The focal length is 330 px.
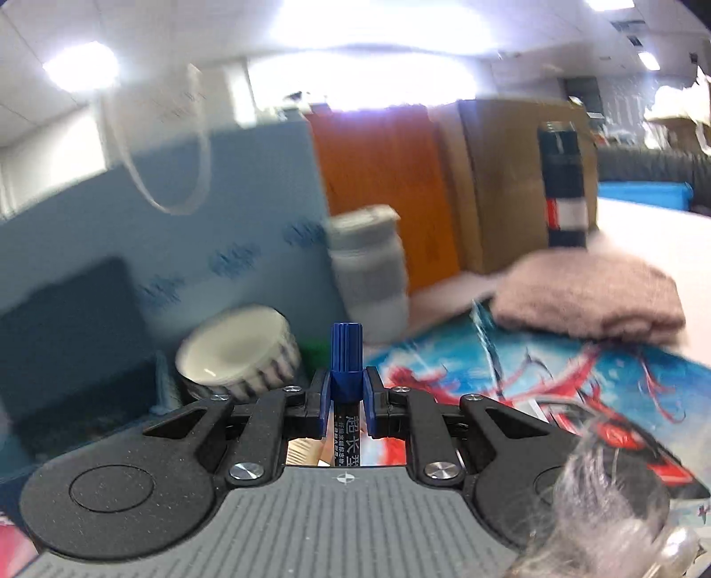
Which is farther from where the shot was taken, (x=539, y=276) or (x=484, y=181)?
(x=484, y=181)

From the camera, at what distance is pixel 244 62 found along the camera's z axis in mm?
3178

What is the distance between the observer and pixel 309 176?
363 mm

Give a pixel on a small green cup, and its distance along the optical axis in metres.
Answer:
[317,351], 0.331 metres

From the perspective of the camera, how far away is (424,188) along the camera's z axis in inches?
18.33

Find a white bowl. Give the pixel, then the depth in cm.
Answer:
(236,356), 29.7 cm

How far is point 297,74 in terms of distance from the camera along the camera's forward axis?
3.431m

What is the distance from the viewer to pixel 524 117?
42.8 cm

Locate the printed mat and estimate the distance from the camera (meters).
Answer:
(556, 378), 0.250 meters

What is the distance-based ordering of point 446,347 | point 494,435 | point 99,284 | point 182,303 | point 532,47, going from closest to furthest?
point 494,435 < point 99,284 < point 182,303 < point 446,347 < point 532,47

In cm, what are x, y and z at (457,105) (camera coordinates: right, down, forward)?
(16.0, -26.8, 39.2)

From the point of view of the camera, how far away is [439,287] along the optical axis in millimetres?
499

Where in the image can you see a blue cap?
(345,356)

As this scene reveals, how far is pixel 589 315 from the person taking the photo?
26.9cm

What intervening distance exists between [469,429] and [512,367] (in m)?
0.246

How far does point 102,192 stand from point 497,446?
1.134ft

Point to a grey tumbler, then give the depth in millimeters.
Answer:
(371,276), 347 millimeters

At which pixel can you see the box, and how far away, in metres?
(67, 356), 0.232 metres

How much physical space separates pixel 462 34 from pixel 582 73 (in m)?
2.441

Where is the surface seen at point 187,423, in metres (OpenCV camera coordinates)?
(-0.041, 0.034, 0.077)

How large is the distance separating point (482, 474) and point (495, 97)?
530 mm

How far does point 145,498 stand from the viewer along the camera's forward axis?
4.5cm
